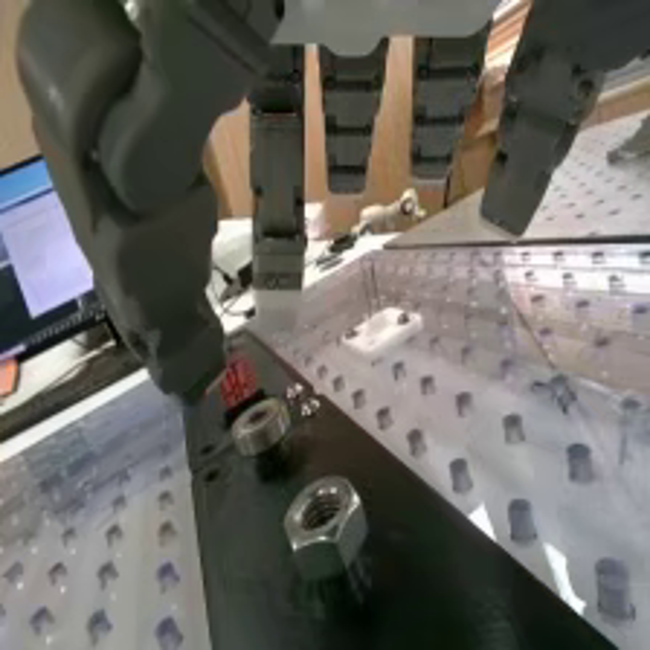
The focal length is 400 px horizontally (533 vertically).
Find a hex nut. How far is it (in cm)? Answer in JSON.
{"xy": [323, 526], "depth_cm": 9.2}
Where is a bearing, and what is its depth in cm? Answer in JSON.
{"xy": [262, 428], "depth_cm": 15.0}
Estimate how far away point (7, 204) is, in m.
0.90
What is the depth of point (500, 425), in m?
0.14
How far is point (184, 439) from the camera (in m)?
0.23
